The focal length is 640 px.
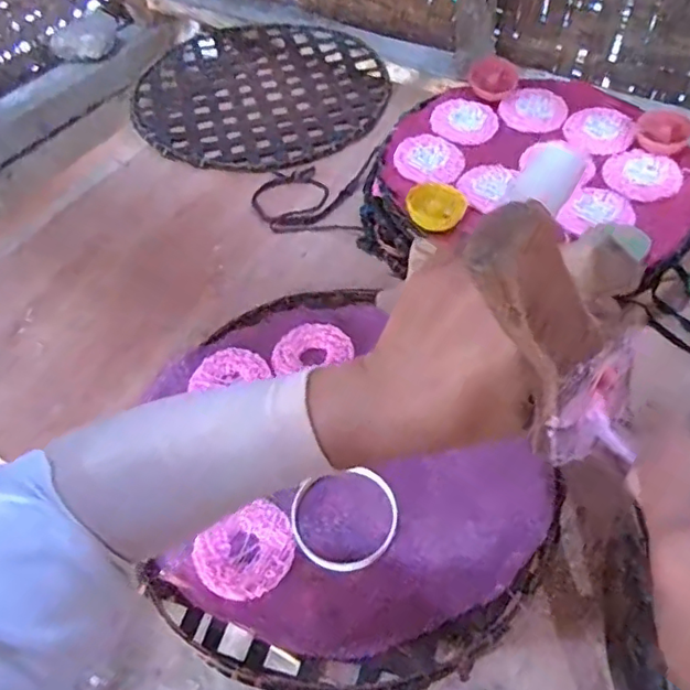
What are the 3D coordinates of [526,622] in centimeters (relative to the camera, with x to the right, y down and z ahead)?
(14.1, 21.4, 49.8)

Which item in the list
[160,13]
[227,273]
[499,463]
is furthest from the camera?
[160,13]

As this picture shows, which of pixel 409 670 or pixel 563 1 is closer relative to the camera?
pixel 409 670

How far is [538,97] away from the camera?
793 millimetres

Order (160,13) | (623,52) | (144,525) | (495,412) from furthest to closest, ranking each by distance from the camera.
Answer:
(160,13), (623,52), (144,525), (495,412)

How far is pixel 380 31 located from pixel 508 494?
3.008 feet

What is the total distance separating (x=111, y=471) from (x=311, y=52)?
0.90 metres

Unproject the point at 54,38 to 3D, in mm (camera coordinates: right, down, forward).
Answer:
(-568, -603, 1235)

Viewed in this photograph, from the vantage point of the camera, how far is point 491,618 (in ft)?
1.64

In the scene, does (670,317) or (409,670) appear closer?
(409,670)

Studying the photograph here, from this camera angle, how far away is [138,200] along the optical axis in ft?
2.72

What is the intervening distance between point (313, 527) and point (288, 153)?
0.54 m

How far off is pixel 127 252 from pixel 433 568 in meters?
0.51

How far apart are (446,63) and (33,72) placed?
0.79 meters

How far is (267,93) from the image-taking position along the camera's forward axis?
97.6 centimetres

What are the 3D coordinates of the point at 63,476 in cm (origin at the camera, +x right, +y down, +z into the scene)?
(-14.2, 6.6, 32.6)

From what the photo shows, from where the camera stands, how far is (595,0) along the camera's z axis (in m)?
0.92

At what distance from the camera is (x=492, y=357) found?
0.895ft

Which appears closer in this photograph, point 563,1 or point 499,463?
point 499,463

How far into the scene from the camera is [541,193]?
39.4 centimetres

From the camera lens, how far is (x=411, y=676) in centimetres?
48.0

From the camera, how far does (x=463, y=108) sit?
30.70 inches

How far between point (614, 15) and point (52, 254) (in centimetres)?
85.4
